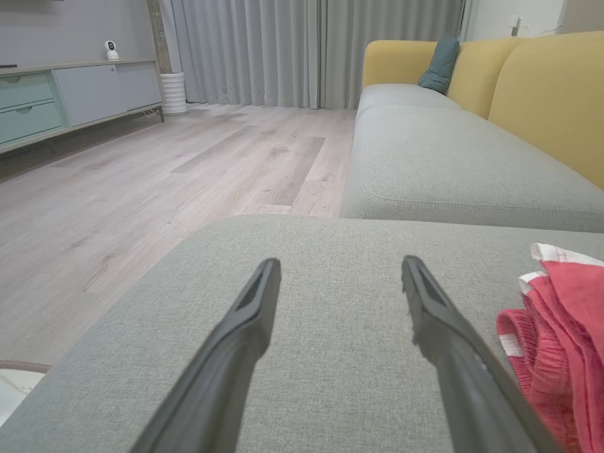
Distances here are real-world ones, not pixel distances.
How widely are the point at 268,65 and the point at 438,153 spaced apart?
336.4 cm

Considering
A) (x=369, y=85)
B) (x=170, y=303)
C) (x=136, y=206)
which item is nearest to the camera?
(x=170, y=303)

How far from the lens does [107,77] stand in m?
2.246

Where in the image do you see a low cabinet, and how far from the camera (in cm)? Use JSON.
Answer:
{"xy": [31, 107], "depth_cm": 176.7}

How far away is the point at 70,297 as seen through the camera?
88.7 cm

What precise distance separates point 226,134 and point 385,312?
2421 millimetres

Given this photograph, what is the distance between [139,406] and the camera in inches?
8.44

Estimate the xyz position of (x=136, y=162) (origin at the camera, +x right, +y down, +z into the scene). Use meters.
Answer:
(-0.952, -0.369, 1.906)

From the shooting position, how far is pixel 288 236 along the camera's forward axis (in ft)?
1.317

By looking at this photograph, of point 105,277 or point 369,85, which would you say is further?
point 369,85

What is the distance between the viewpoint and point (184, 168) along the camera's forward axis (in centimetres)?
177.8

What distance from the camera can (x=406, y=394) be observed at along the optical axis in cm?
19.6

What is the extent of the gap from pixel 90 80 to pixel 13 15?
0.534 metres

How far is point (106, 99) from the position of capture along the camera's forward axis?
2.263 m

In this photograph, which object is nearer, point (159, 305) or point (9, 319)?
point (159, 305)

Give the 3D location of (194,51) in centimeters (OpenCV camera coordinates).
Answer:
(-120.1, -197.5, 367.0)

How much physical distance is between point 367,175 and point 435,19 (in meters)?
3.336

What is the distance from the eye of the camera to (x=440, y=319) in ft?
0.237
